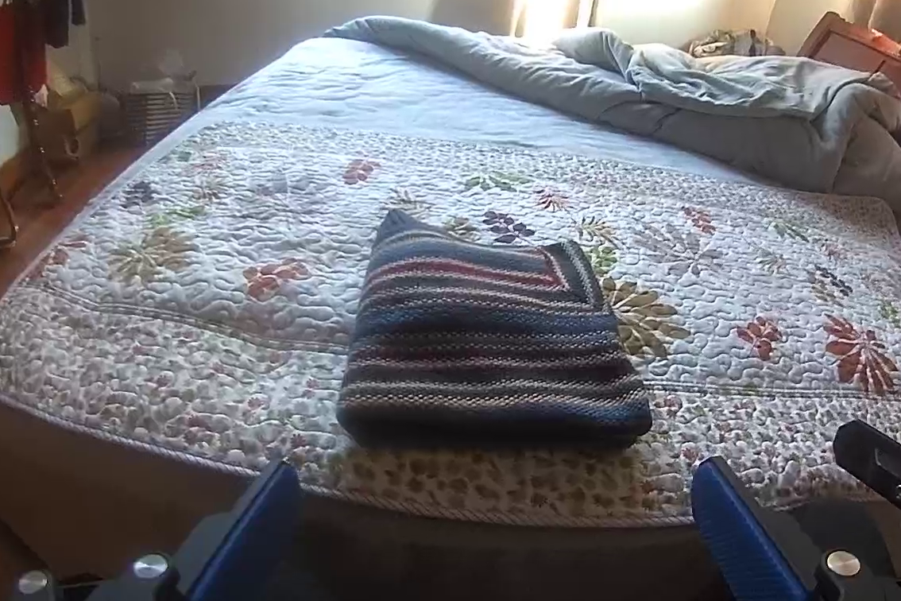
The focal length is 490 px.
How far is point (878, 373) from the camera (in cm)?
55.0
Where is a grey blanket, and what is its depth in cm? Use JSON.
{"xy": [780, 120], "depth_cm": 100.7}
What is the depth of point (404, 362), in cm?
38.5
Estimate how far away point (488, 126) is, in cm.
107.3
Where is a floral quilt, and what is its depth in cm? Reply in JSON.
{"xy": [188, 317], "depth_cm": 43.9}
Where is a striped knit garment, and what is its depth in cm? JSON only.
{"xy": [489, 346], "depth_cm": 40.5}
